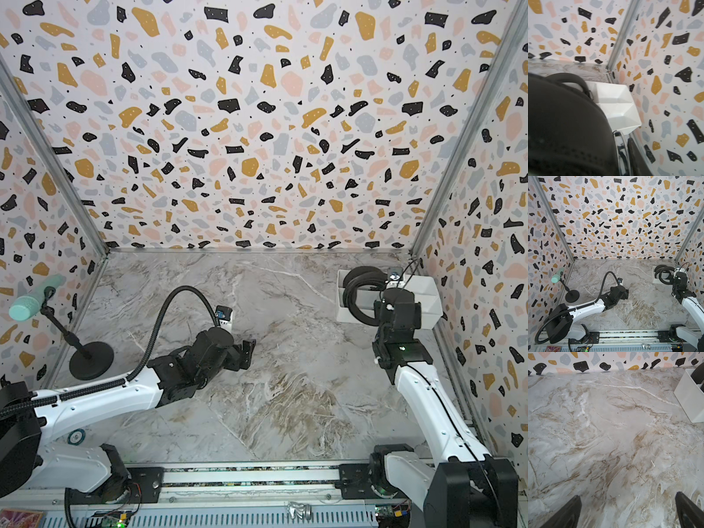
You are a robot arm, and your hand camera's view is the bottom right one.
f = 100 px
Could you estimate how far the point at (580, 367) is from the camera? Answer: about 41.9 centimeters
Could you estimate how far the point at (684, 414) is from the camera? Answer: about 32.6 centimeters
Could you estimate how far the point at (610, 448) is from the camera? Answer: about 26.0 centimeters
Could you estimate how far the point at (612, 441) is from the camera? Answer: about 27.0 centimeters
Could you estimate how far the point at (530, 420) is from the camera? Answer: about 29.8 centimeters
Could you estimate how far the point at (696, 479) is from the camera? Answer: about 22.4 centimeters
